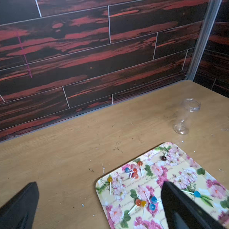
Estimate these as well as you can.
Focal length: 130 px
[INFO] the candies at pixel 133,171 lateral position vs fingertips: 11 centimeters right
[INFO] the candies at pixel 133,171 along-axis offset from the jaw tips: 21 centimeters
